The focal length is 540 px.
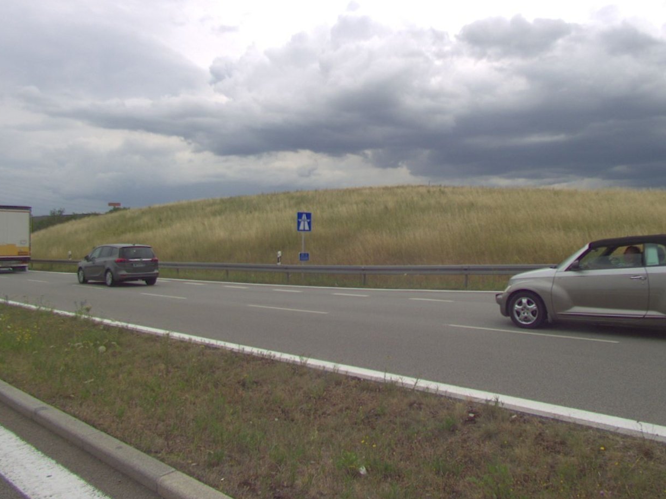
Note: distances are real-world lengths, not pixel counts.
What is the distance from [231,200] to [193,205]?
19.9 feet

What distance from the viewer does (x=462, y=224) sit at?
96.3 ft

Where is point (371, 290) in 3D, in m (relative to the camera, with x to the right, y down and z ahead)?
(1.34, 1.37, 18.72)

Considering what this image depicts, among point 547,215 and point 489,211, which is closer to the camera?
point 547,215

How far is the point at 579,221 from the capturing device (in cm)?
2664

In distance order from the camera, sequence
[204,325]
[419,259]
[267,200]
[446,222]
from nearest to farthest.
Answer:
[204,325]
[419,259]
[446,222]
[267,200]

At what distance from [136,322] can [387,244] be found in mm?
18007

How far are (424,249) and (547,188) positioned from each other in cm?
2247

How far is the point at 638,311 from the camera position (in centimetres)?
769

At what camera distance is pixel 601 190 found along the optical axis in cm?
4236

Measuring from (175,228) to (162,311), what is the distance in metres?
33.3

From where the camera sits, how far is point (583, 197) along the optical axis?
1460 inches

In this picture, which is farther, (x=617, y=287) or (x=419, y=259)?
(x=419, y=259)

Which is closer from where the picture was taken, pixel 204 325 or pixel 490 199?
pixel 204 325

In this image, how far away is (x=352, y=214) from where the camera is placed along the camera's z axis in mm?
39549

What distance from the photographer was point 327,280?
2430cm

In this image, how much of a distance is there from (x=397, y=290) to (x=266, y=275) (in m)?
10.8

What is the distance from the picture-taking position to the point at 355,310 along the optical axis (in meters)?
12.5

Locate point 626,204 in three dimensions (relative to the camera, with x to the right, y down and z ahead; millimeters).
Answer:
(17252, -2536, 31162)

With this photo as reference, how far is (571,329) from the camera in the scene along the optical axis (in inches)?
330

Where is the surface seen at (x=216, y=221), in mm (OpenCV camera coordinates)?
(-10472, -2419, 49114)

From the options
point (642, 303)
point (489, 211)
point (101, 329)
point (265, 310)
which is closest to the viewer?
point (642, 303)

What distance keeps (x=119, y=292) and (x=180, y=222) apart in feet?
111
